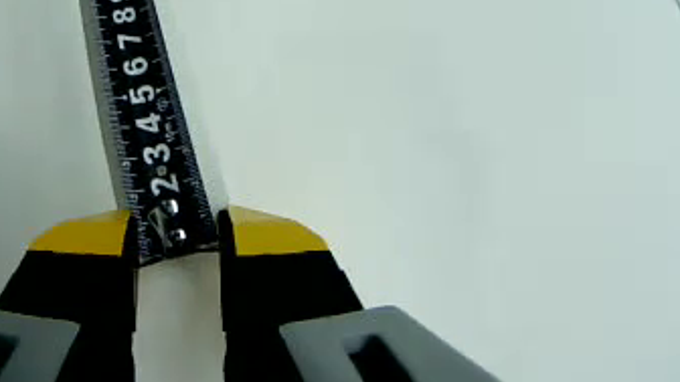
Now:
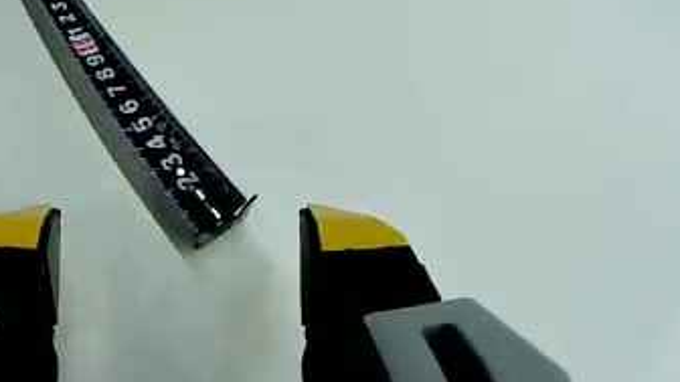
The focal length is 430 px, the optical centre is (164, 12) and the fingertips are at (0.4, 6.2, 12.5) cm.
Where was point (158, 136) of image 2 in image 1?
[155, 116]
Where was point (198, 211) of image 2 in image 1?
[160, 226]
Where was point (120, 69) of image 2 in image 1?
[143, 13]
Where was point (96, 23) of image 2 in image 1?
out of view
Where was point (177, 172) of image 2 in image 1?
[157, 170]
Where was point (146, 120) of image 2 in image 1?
[148, 90]
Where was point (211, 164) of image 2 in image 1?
[197, 177]
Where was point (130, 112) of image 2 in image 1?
[134, 74]
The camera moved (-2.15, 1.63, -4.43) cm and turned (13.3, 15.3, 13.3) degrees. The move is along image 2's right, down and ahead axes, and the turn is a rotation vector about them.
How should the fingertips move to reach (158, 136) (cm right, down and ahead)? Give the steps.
Match in image 1: (155, 116)
Lens distortion: small
With the camera's turn undone = (155, 116) rotated by (-13.3, -15.3, -13.3) degrees = (72, 249)
Parallax in y = 249 - 136 = 113 px
Pixels from centre = 249 - 12 = 237 px
Depth = (focal length * move down - pixels from centre * move ahead) / parallax = (430 * 1.63 - 237 * (-4.43)) / 113 = (700.9 - (-1049.91)) / 113 = 1750.81 / 113 = 15.5 cm
Right of the camera = (x - centre x) * depth / focal length = (158 - 164) * 15.5 / 430 = -0.2 cm
Down from the camera = (y - centre y) * depth / focal length = (136 - 12) * 15.5 / 430 = 4.5 cm
Offset = (right, down, depth) - fingertips = (-0.2, 4.5, 15.5) - (0.4, 6.2, 12.5) = (-0.6, -1.7, 3.0) cm
Between the fingers? no
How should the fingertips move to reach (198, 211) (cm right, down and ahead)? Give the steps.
Match in image 1: (160, 226)
Lens distortion: noticeable, but triangulation still works here
With the camera's turn undone = (160, 226) rotated by (-13.3, -15.3, -13.3) degrees = (106, 386)
Parallax in y = 386 - 211 = 175 px
Pixels from centre = 386 - 12 = 374 px
Depth = (focal length * move down - pixels from centre * move ahead) / parallax = (430 * 1.63 - 374 * (-4.43)) / 175 = (700.9 - (-1656.82)) / 175 = 2357.72 / 175 = 13.5 cm
Right of the camera ≈ 1.1 cm
Down from the camera ≈ 6.8 cm
Offset = (right, down, depth) - fingertips = (1.1, 6.8, 13.5) - (0.4, 6.2, 12.5) = (0.7, 0.6, 1.0) cm
Between the fingers? maybe
